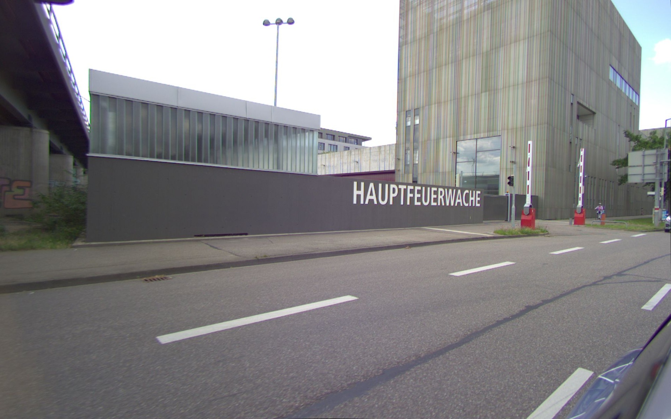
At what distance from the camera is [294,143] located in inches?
563

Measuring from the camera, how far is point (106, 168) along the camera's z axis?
33.3 ft

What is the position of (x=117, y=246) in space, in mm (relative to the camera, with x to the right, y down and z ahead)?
(-5929, 1099, 9654)

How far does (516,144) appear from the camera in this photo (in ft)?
111

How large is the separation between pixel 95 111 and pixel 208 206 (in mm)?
4197

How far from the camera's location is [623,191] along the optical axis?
164 ft

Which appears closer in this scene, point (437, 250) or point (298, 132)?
point (437, 250)

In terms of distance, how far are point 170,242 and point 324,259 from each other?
5066mm

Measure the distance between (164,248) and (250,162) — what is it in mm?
4626

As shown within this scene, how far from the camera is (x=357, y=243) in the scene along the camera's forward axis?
38.4ft

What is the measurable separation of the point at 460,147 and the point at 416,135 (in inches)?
236

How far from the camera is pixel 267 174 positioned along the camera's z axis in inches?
531

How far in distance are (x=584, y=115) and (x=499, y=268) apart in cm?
4502

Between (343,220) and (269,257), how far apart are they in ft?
24.7

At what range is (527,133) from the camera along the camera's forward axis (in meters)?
33.0

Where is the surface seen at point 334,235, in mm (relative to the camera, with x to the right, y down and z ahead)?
(133, 1171, 14126)

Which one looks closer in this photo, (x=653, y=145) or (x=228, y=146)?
(x=228, y=146)

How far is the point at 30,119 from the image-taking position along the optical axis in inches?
769

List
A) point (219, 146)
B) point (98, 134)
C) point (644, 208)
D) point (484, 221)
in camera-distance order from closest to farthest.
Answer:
point (98, 134), point (219, 146), point (484, 221), point (644, 208)

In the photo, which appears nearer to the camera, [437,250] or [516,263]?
[516,263]

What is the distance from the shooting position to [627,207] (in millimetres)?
51439

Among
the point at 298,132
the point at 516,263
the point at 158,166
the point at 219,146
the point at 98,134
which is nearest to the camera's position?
the point at 516,263

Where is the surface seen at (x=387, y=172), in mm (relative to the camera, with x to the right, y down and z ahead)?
(8087, -4602, 49883)
